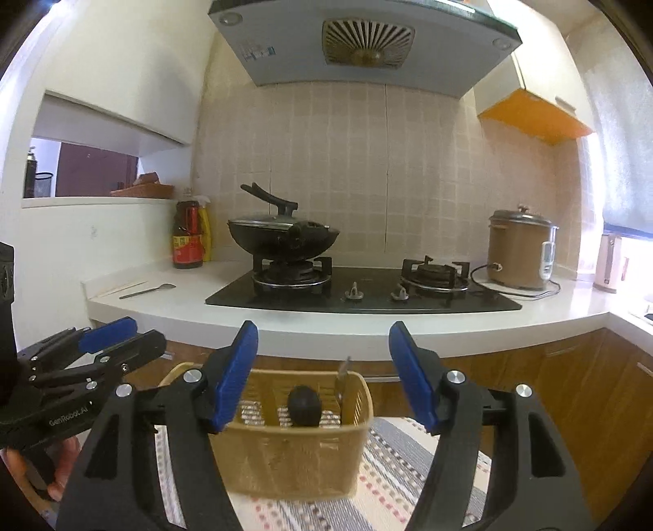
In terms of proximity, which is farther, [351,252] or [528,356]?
[351,252]

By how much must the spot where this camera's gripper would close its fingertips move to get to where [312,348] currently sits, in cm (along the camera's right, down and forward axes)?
(-2.3, 9.5, 25.7)

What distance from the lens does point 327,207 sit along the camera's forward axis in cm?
92.6

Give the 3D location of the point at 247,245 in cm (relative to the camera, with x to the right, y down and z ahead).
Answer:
(-19.5, -5.2, 61.0)

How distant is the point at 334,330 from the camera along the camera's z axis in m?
0.394

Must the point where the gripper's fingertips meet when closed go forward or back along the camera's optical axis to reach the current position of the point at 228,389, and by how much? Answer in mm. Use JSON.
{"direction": "back", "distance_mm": 54}

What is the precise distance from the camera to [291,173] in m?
0.906

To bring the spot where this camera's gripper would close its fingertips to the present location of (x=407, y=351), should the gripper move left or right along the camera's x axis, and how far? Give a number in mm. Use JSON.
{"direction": "right", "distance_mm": 32}

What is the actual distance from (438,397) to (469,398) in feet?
0.036

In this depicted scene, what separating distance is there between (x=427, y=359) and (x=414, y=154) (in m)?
0.966

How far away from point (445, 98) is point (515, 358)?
3.310 feet

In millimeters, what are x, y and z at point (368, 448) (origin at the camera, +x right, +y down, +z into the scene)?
(55, 235, 259)

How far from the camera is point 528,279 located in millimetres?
599

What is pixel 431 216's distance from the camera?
2.999ft

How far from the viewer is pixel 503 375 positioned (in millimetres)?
411

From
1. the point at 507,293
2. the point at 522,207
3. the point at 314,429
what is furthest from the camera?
the point at 522,207

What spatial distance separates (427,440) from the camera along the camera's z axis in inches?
10.24

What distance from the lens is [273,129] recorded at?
2.868 feet

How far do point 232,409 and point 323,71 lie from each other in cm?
106.8

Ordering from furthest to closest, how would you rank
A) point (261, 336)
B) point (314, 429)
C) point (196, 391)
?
point (261, 336) > point (314, 429) > point (196, 391)

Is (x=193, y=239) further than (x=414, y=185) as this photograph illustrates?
No

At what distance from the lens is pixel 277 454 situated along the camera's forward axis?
0.156 metres

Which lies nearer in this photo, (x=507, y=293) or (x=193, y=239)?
(x=507, y=293)

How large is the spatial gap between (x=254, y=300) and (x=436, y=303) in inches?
15.40

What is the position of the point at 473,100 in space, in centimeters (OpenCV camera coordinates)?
(66.4, -74.0, 79.9)

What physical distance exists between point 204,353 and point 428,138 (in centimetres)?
102.8

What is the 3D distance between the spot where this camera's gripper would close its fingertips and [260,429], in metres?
0.094
